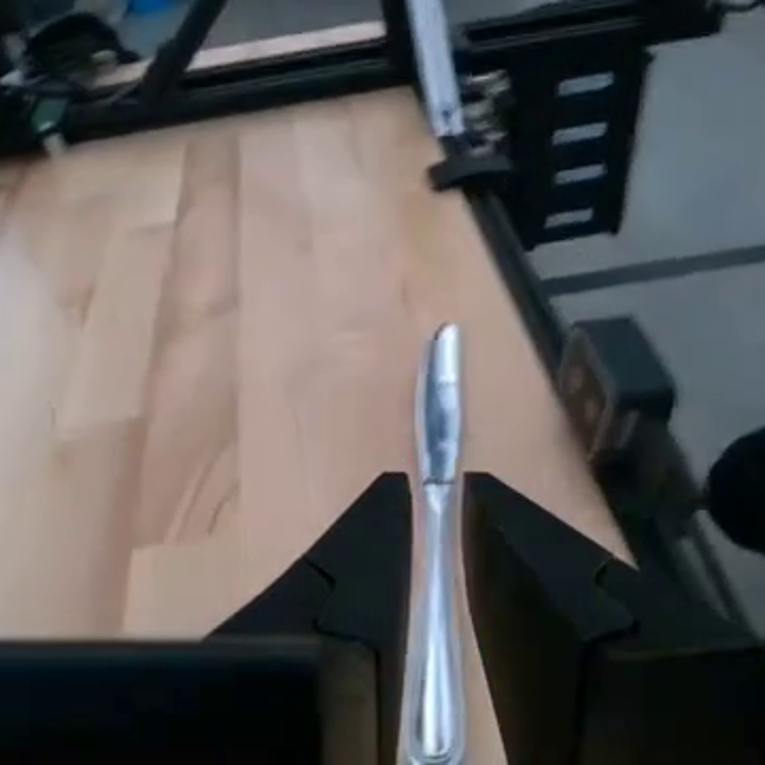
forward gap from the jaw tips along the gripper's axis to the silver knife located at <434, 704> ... 8.0 cm
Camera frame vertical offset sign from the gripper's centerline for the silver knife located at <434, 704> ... down
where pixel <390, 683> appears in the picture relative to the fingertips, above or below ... below
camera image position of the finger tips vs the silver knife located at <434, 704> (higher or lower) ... higher
